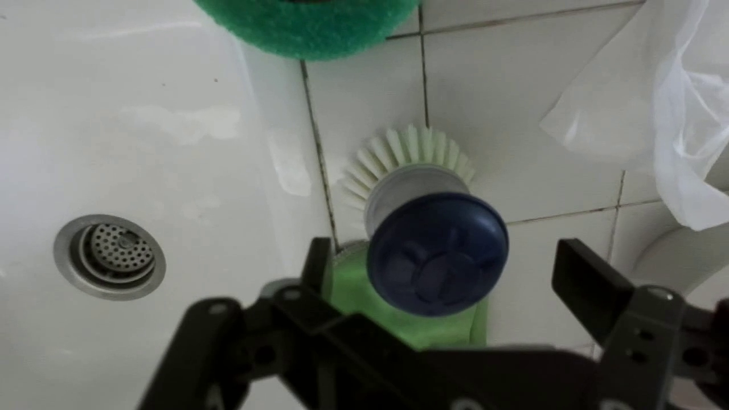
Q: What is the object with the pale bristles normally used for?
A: It is normally used for scrubbing things clean, such as dishes.
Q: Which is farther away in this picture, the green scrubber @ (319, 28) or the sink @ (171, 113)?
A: The sink.
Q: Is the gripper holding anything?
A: No, its jaws look open.
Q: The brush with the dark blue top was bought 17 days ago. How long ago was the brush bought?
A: The brush was bought 17 days ago.
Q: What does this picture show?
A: A black gripper is over a white tiled counter beside a sink, with a blue-topped scrubbing brush, green cleaning items and some clear plastic in view.
